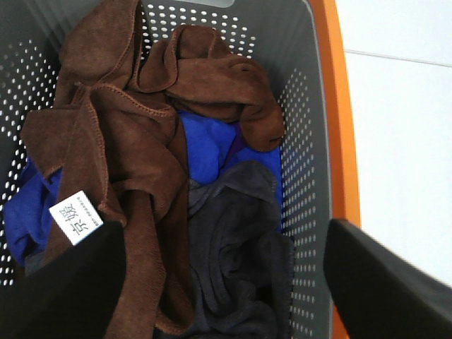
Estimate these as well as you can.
**offset fingertips→the dark grey cloth at (x=236, y=260), gripper frame, all three axes
Tell me briefly.**
Travel 1.2 cm to the right, 11.3 cm down and 13.8 cm forward.

**What distance is the blue cloth at (x=204, y=145) from the robot's fingertips? Tell me briefly.**
The gap is 22.4 cm.

**How far ahead of the fingertips is the small white label at (x=76, y=217), measured along the gripper's pointing direction? Tell me briefly.**
It's 11.8 cm.

**gripper has to go right for the small white label at (x=76, y=217)? Return a boolean.**
false

**After a 10 cm push forward along its pointing axis, is the end effector still shy of the dark brown towel at (x=127, y=127)? Return a boolean.**
true

**Which way is the dark brown towel at (x=127, y=127), left or right of the gripper jaws? Tell me briefly.**
Going by the photo, left.

